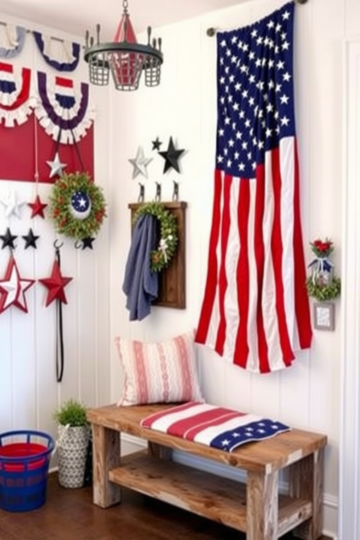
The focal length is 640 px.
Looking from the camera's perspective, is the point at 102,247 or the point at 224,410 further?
the point at 102,247

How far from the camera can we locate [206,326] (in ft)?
12.1

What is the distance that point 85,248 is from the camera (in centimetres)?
415

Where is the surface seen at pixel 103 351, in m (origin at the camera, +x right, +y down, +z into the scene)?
(-0.52, 0.55, 4.32)

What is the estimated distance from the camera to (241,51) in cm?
342

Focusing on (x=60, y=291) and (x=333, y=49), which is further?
(x=60, y=291)

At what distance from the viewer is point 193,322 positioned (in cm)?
383

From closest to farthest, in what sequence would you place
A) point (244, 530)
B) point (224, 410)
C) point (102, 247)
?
point (244, 530) → point (224, 410) → point (102, 247)

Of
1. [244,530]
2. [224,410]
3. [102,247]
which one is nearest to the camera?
[244,530]

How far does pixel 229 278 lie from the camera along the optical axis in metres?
3.53

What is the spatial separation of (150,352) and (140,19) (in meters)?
1.97

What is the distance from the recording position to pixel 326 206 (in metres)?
3.17

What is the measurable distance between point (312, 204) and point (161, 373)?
49.5 inches

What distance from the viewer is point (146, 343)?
3.80m

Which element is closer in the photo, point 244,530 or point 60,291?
point 244,530

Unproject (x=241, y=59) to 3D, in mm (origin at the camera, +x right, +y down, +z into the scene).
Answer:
(331, -1126, 3422)

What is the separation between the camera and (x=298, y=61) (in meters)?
3.24

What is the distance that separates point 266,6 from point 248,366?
6.29 ft

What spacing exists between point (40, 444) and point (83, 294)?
38.1 inches

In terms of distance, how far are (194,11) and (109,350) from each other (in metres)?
2.22

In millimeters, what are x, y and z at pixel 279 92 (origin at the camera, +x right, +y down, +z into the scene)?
(507, -899, 3240)

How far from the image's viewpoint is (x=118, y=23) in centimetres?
378

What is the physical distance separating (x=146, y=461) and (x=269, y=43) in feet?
7.89
